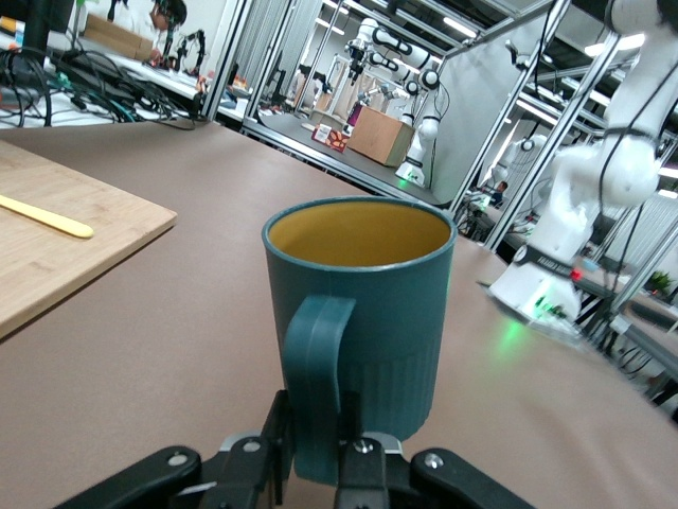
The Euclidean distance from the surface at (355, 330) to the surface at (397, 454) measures 4.0 cm.
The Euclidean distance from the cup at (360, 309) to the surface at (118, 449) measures 20.1 cm.
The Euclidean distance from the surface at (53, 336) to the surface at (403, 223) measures 27.1 cm.
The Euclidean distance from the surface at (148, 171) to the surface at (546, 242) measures 81.1 cm.
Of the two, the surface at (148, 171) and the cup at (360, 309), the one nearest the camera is the cup at (360, 309).
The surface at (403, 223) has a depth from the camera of 19.7 cm.
